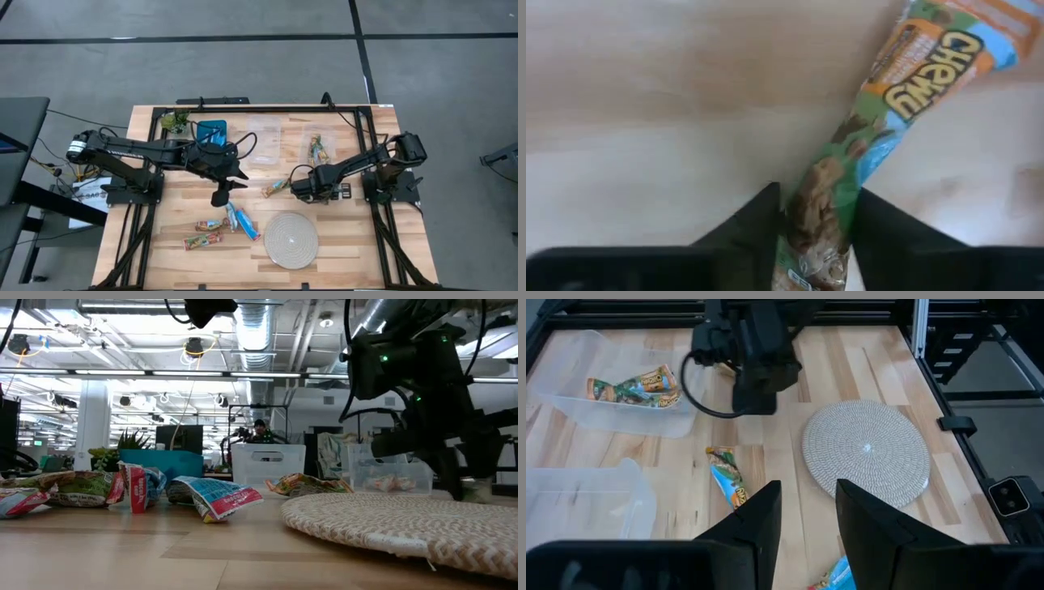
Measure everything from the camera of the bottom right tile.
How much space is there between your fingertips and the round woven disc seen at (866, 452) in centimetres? 31.3 centimetres
